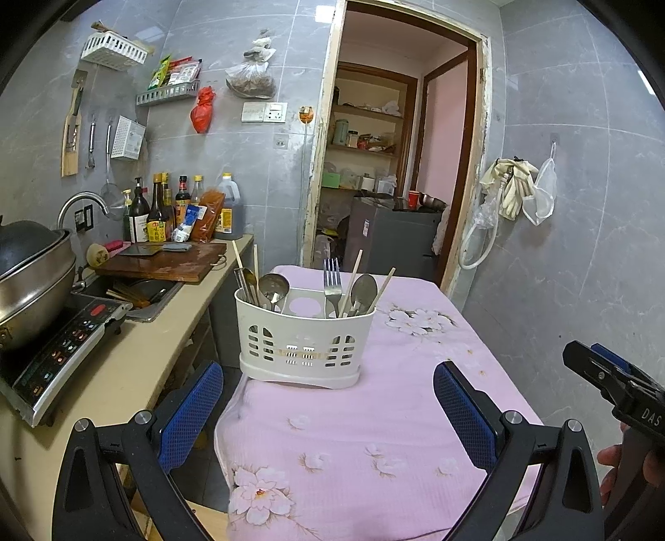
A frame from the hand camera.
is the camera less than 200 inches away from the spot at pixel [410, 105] yep
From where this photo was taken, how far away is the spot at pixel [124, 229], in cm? 73.3 centimetres
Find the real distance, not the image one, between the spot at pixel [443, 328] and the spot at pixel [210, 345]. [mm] 991 millimetres
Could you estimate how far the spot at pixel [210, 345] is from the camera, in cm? 108.6 centimetres
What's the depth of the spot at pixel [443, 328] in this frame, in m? 0.555 metres
